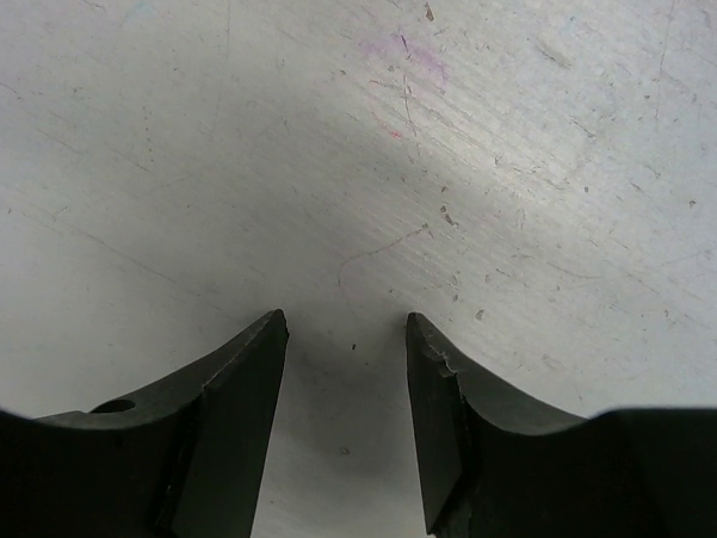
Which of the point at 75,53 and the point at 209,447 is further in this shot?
the point at 75,53

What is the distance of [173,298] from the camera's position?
0.149m

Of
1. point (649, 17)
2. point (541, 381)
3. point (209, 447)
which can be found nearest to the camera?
point (209, 447)

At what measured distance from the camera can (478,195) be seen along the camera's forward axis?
139 mm

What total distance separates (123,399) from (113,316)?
0.082m

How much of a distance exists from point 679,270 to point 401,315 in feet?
0.286

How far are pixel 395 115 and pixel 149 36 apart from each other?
0.240 ft

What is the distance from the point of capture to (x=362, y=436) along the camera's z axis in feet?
0.518

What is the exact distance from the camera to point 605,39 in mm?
128

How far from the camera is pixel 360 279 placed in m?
0.146

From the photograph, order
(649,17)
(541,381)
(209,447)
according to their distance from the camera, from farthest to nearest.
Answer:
(541,381) → (649,17) → (209,447)

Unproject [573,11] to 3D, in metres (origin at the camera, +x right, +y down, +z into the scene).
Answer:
(0.059, -0.071, 0.127)

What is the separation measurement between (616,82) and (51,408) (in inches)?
8.14

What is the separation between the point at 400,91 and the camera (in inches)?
5.25

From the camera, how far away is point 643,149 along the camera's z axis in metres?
0.134

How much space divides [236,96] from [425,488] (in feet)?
0.380

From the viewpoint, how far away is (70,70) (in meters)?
0.135

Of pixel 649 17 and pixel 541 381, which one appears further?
pixel 541 381

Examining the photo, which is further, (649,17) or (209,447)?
(649,17)

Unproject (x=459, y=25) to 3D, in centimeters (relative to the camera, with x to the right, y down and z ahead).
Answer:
(2.8, -6.8, 12.9)

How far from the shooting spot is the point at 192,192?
0.465 ft

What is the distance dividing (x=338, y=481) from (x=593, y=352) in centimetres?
9.6

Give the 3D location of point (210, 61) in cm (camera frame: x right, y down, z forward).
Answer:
(-4.2, -5.9, 13.3)
